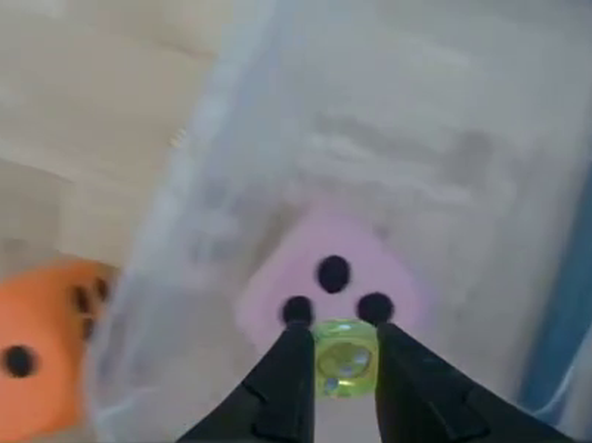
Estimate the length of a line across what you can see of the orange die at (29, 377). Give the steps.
Actual size ≈ 7.5 cm
Opposite edges: (0, 283), (47, 433)
Size in the image = sqrt((47 - 0)^2 + (433 - 283)^2) = 157 px
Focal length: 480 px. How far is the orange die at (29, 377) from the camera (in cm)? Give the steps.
Distance = focal length * actual size / size in the image = 480 * 7.5 / 157 = 22.9 cm
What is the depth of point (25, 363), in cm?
22.7
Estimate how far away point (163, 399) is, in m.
0.31
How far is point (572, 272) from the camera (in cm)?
30.3
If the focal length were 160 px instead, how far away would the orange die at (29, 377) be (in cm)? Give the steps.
Distance = focal length * actual size / size in the image = 160 * 7.5 / 157 = 7.6 cm
